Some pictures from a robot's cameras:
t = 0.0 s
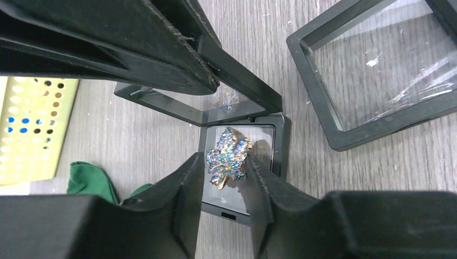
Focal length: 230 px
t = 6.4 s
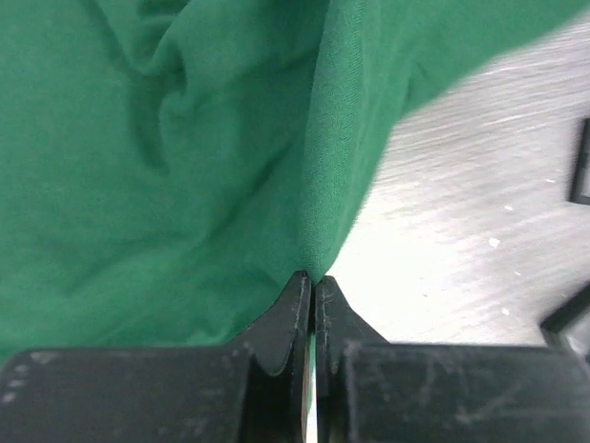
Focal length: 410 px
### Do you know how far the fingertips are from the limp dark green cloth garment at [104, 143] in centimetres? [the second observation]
roughly 15.9 cm

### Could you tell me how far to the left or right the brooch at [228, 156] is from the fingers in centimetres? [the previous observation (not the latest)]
0.3 cm to the right or so.

